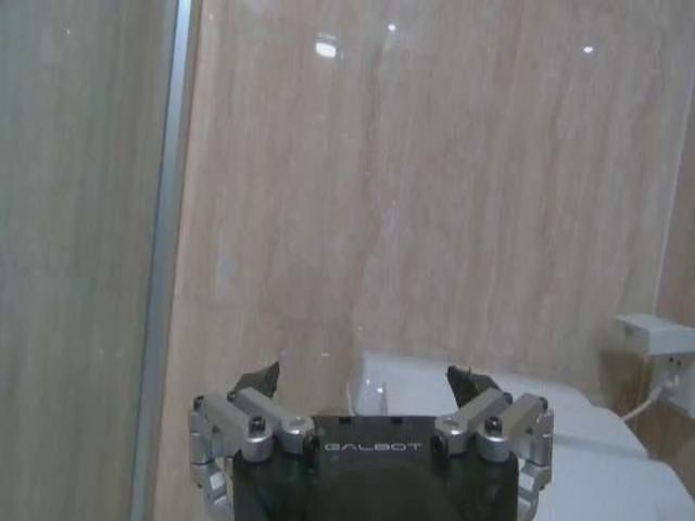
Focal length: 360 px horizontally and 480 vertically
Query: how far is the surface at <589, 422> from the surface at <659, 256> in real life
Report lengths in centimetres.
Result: 47.1 centimeters
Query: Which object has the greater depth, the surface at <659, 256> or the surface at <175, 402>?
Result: the surface at <659, 256>
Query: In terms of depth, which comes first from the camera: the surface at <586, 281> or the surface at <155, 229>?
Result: the surface at <155, 229>
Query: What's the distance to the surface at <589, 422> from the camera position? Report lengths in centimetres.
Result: 51.1 centimeters
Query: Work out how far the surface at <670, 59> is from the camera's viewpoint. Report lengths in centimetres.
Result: 77.3 centimeters
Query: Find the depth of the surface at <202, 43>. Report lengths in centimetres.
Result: 67.5 centimeters
